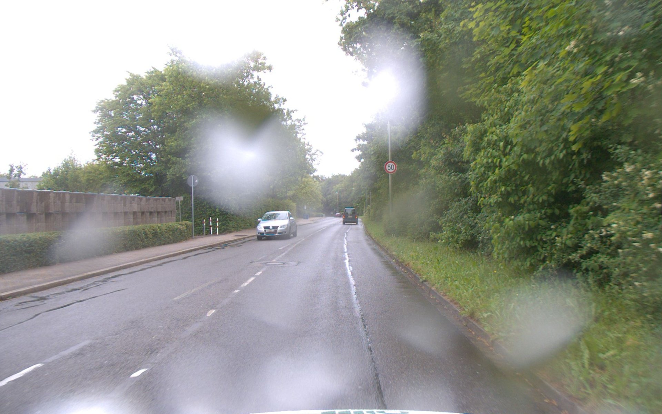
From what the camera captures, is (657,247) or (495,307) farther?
(495,307)

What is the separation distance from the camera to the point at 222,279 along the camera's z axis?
12404 mm

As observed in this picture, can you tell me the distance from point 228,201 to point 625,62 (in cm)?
3315

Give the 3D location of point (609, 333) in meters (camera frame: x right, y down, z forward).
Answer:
(2.69, 1.21, 5.47)

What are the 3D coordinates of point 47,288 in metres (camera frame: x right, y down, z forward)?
(-6.00, 1.68, 11.55)

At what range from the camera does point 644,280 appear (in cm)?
535

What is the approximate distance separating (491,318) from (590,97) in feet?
9.16

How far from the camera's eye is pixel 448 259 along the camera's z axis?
12.3 metres

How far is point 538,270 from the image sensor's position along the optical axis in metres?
8.69

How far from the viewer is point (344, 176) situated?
26.6m

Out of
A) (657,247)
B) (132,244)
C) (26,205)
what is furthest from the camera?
(132,244)

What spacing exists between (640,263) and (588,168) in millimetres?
2078

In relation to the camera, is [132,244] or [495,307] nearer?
[495,307]

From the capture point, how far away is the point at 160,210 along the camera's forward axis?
87.7 feet

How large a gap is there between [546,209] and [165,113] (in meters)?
31.9

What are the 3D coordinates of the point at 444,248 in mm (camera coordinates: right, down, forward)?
(2972, 1167, 15258)

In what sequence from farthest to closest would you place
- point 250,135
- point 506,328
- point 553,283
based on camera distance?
point 250,135 → point 553,283 → point 506,328

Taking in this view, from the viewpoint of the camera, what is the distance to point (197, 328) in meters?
7.01

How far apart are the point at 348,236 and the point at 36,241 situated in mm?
14700

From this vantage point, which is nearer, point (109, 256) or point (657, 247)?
point (657, 247)

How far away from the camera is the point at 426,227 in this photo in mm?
18166

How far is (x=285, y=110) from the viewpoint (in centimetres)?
5407

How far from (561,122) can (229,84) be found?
1268 inches
